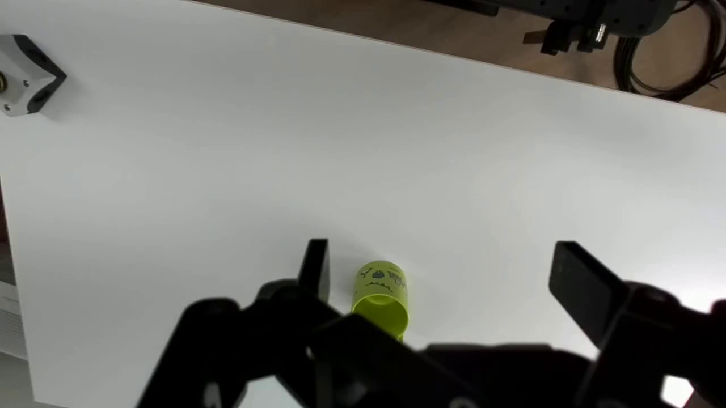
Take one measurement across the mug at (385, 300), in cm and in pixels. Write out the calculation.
True size ≈ 7.8 cm
Edge pixels: (353, 296), (408, 303)
Apparent size = √((408 − 353)² + (303 − 296)²) = 55 px
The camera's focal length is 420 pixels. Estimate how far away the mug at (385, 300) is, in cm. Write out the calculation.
Depth = focal length × true size / apparent size = 420 × 7.8 / 55 = 59.6 cm
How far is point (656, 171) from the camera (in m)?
0.592
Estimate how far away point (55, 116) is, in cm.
61.7
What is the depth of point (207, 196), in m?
0.649
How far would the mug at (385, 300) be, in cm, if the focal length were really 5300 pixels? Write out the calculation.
Depth = focal length × true size / apparent size = 5300 × 7.8 / 55 = 751.6 cm
